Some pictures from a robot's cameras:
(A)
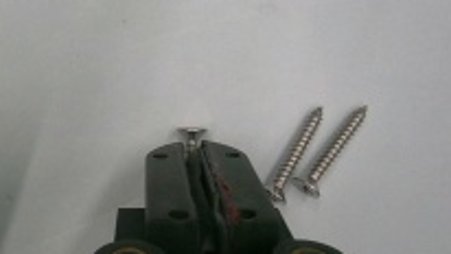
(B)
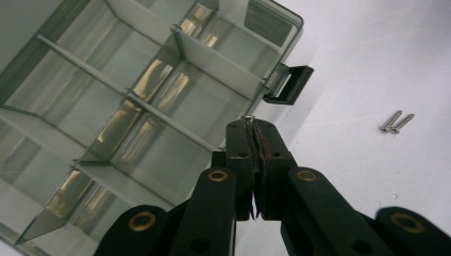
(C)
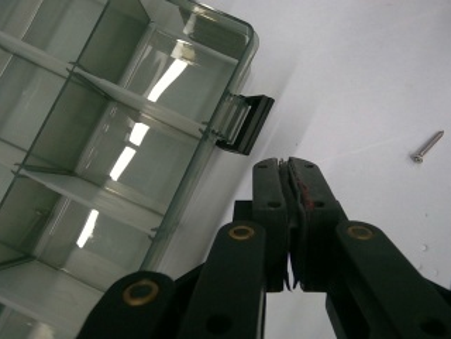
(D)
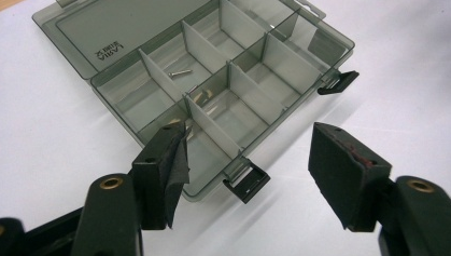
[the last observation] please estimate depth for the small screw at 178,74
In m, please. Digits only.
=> 0.240
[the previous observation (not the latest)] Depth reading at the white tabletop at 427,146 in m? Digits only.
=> 0.161
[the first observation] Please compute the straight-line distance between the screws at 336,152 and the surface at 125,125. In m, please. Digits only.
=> 0.048
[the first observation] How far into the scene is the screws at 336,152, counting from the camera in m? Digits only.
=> 0.114
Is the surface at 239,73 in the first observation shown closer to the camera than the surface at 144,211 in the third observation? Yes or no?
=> Yes.
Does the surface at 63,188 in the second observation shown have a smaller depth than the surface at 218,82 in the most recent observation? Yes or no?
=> Yes.
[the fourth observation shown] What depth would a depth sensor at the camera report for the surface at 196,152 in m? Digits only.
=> 0.209
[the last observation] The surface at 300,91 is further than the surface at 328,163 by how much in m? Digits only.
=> 0.155
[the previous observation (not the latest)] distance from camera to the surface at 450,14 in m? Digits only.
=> 0.168
